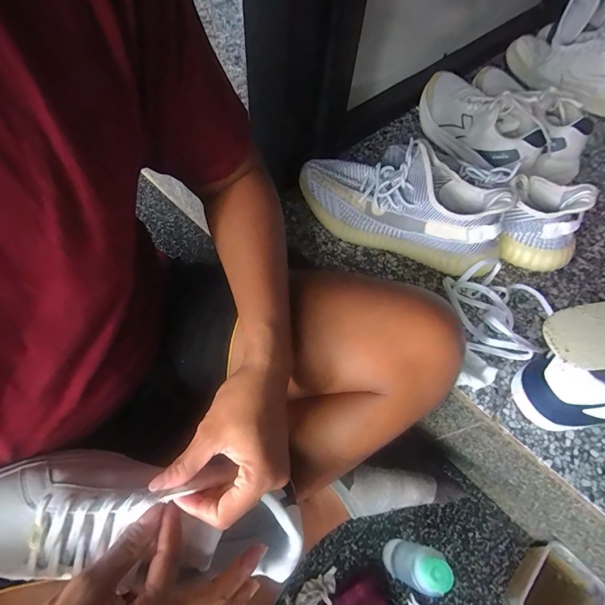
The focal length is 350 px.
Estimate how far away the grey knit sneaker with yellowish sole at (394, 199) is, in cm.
47.6
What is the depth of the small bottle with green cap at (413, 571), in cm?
41.6
